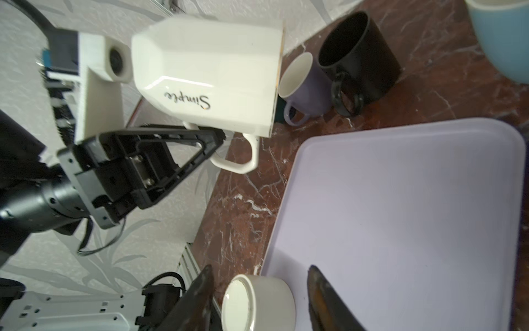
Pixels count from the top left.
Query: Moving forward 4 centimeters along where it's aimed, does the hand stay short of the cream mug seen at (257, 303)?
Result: yes
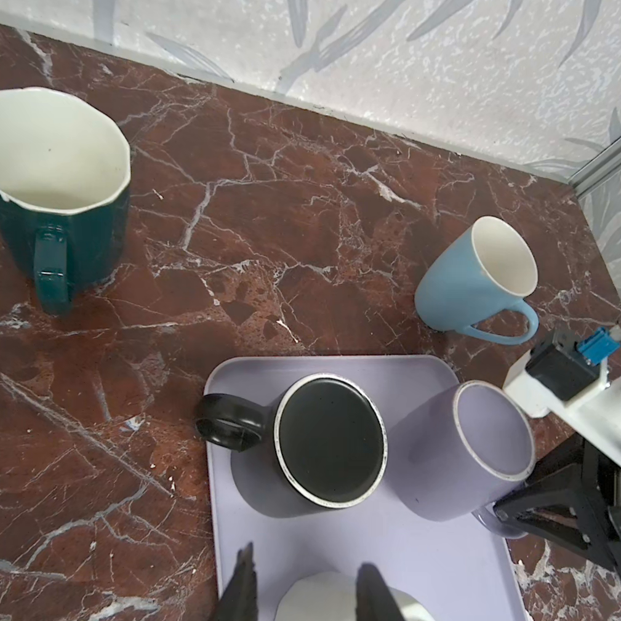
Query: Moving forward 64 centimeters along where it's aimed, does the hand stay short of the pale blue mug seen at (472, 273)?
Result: no
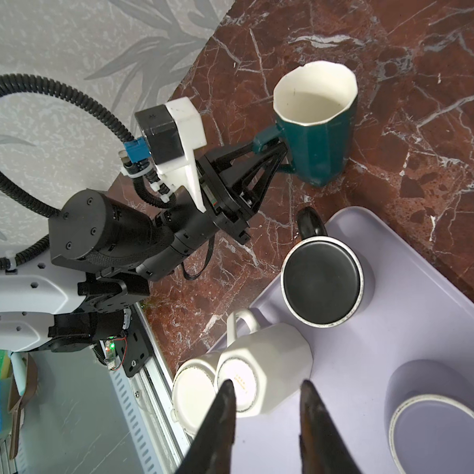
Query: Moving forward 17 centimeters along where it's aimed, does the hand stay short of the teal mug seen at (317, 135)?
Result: yes
